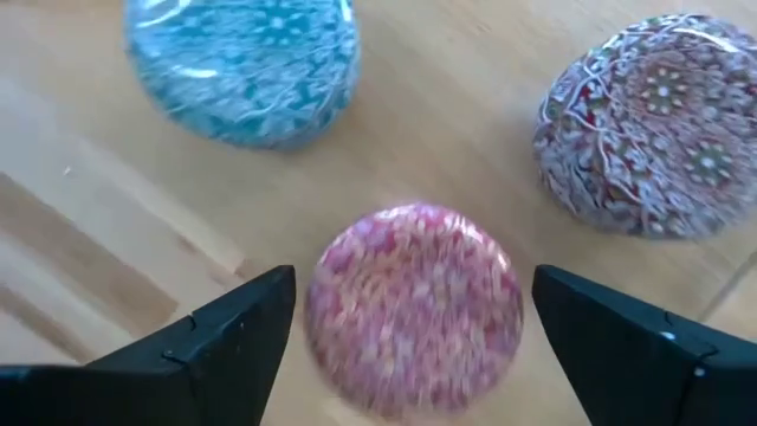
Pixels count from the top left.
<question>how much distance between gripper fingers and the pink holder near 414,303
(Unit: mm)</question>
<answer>8 mm</answer>
